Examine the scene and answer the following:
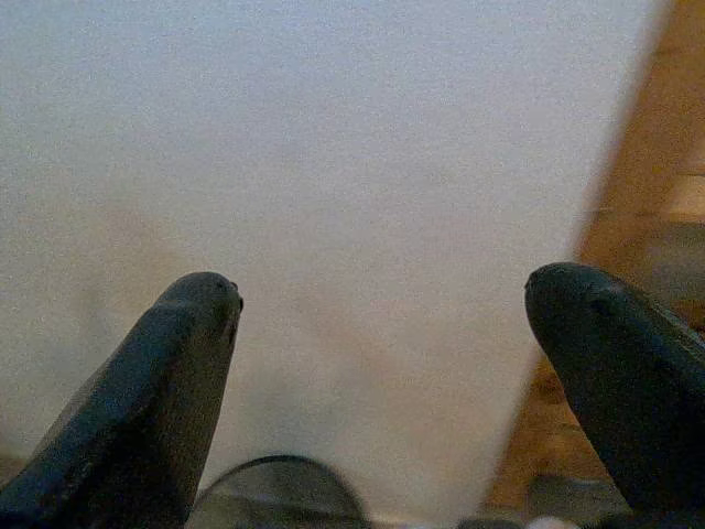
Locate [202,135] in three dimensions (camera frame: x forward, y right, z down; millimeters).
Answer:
(302, -102, -85)

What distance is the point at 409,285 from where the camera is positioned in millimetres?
360

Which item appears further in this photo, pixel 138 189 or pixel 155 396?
pixel 138 189

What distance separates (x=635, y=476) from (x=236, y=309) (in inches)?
3.21

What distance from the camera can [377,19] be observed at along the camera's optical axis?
239 mm

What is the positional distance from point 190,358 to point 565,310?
0.07 m

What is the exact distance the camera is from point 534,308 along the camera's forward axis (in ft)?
0.33

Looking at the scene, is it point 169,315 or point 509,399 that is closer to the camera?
point 169,315

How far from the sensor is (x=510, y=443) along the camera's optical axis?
47.1cm

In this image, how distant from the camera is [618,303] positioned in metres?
0.08

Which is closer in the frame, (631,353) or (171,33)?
(631,353)

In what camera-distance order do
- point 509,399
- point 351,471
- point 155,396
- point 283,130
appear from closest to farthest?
point 155,396 → point 283,130 → point 509,399 → point 351,471

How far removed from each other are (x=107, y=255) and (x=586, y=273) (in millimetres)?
412

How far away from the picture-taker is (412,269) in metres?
0.35

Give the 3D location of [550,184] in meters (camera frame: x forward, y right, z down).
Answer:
(0.282, 0.127, -0.048)

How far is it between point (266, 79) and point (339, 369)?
286 mm

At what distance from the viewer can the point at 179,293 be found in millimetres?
87

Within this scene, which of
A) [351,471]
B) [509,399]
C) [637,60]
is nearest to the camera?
[637,60]

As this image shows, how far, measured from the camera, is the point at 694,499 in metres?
0.06

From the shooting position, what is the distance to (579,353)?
0.08 meters

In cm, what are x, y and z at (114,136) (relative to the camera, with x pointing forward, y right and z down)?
(31.7, -17.1, -8.8)

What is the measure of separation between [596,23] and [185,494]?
269 millimetres

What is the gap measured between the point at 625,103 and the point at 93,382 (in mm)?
284
